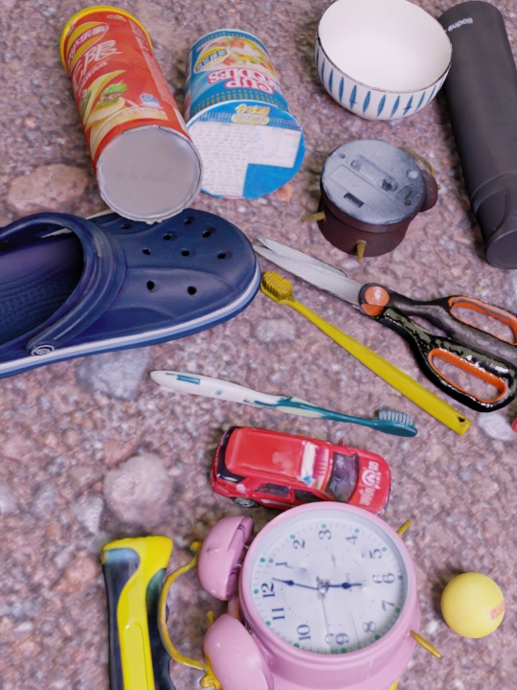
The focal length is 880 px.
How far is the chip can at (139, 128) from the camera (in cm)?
63.6
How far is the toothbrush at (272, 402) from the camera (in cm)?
61.8
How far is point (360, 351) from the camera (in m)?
0.64
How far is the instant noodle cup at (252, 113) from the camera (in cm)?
69.4
